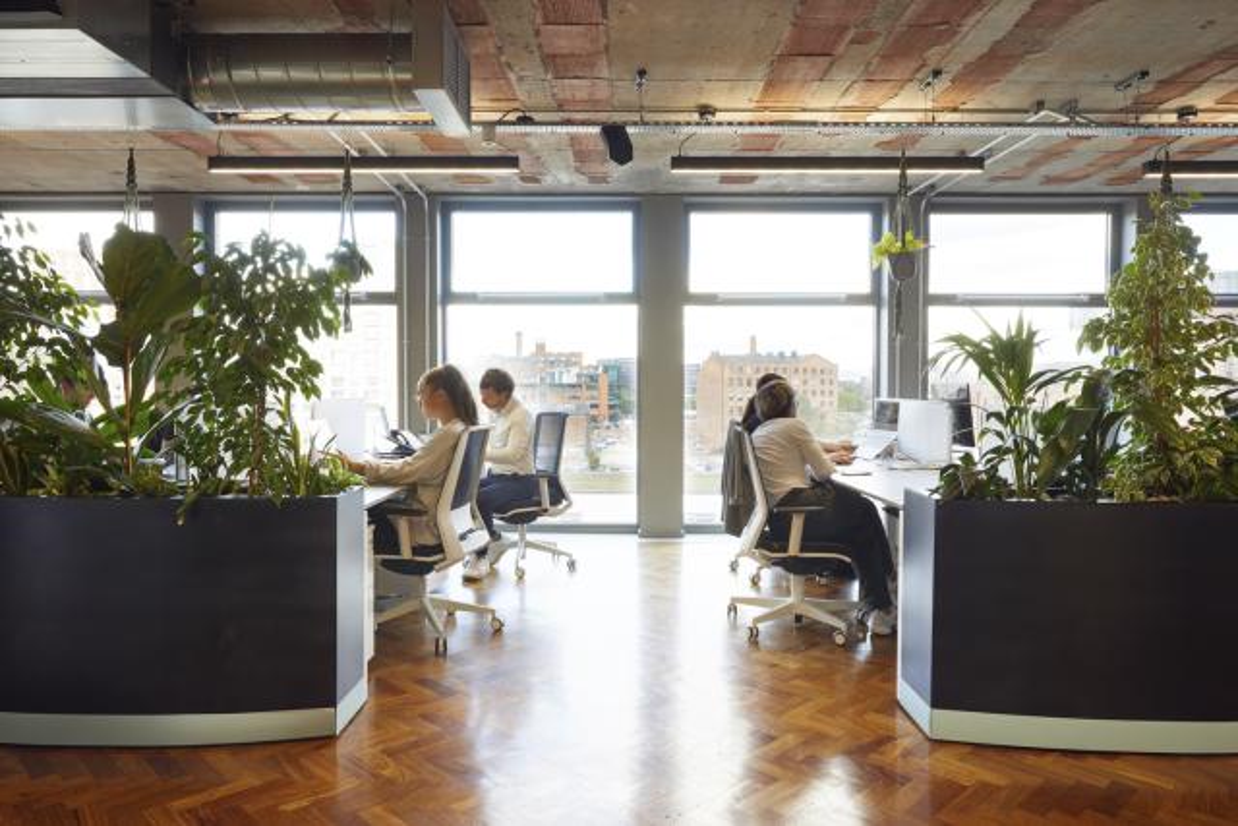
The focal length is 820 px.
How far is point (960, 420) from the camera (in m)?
4.965
